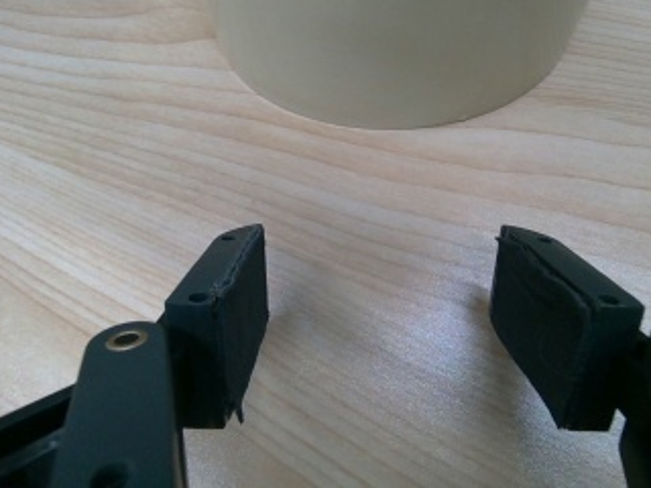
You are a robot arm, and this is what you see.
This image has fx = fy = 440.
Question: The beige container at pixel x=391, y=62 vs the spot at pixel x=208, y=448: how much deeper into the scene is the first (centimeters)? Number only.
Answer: 2.5

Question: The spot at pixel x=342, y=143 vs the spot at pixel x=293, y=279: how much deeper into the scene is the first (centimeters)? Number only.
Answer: 2.2

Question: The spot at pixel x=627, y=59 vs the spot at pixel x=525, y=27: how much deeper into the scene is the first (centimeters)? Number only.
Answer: 2.6

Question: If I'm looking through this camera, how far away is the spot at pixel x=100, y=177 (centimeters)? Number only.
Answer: 13.9

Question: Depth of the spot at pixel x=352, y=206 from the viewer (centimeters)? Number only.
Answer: 12.5

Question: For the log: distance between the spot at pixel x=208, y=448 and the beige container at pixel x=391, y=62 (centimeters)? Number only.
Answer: 10.8

